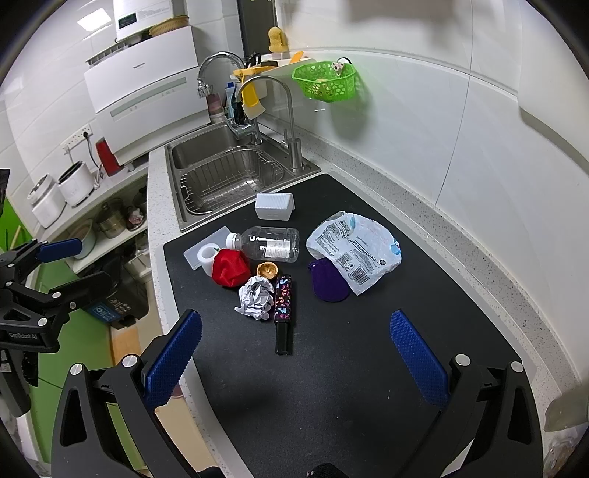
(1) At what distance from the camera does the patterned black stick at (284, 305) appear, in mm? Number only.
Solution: 325
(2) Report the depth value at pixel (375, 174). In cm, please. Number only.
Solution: 48.1
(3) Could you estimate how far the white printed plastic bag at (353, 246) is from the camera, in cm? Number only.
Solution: 34.8
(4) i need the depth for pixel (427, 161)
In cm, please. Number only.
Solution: 34.8
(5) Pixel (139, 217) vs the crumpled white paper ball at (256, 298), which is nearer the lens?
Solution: crumpled white paper ball at (256, 298)
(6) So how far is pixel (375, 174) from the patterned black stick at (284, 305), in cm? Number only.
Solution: 36.2
